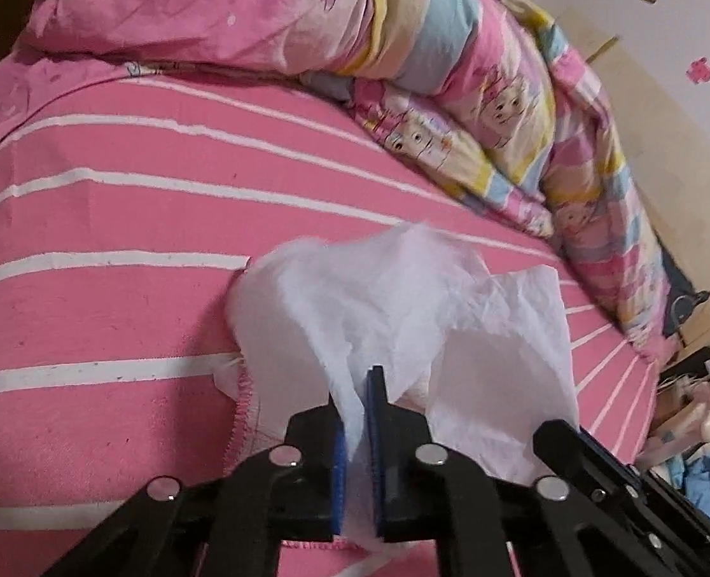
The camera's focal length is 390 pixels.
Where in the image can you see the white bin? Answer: Can't see any white bin.
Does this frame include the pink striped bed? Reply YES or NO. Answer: YES.
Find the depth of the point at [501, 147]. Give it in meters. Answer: 0.547 m.
